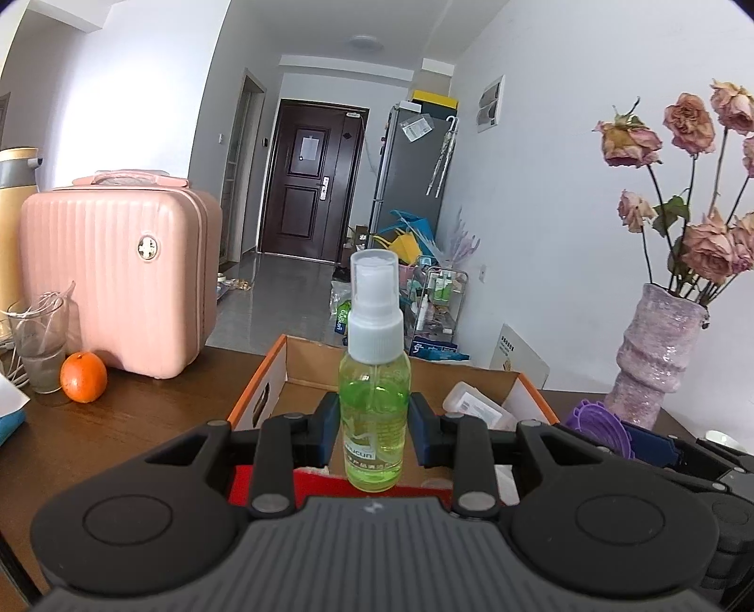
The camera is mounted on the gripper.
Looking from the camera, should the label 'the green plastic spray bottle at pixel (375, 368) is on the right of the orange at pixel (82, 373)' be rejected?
no
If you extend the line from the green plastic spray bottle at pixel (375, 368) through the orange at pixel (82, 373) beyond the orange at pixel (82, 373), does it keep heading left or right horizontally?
left
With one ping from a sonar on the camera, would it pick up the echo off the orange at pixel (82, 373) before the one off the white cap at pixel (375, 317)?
no
